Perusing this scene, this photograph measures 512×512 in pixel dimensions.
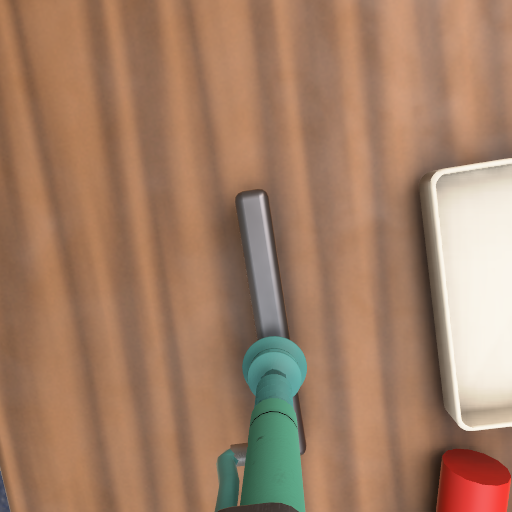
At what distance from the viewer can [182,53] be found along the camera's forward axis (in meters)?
0.240

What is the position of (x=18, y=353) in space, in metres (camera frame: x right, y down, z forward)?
(-0.144, 0.059, 0.266)

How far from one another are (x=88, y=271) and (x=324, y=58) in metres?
0.179

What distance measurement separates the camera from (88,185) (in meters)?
0.252

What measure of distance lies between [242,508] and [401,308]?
0.170 m

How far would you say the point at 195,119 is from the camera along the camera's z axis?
0.244 meters

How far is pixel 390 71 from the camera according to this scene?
0.236 m

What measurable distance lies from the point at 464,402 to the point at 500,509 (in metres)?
0.054

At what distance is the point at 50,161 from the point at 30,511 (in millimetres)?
219

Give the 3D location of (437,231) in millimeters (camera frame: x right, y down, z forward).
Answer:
(92, -12, 223)

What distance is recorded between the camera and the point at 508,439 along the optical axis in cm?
25.7

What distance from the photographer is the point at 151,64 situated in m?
0.242

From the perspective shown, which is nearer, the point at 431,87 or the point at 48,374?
the point at 431,87

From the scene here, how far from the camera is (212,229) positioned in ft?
0.823

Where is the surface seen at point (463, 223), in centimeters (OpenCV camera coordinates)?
(11.3, -1.8, 24.0)

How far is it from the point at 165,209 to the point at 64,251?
0.065m

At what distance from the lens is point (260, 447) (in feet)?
0.447

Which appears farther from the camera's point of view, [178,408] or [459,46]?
[178,408]

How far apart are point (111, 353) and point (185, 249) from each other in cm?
7.8

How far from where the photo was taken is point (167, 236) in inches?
9.95

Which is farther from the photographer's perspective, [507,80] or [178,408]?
[178,408]
